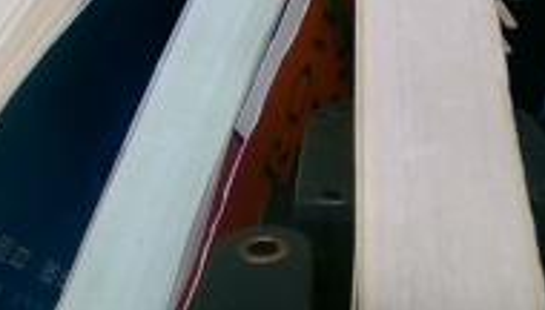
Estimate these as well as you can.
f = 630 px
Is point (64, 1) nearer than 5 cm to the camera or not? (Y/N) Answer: N
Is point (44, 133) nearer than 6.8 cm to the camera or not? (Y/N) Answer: N
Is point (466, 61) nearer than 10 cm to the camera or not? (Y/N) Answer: Y
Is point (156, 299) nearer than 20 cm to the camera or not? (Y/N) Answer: Y
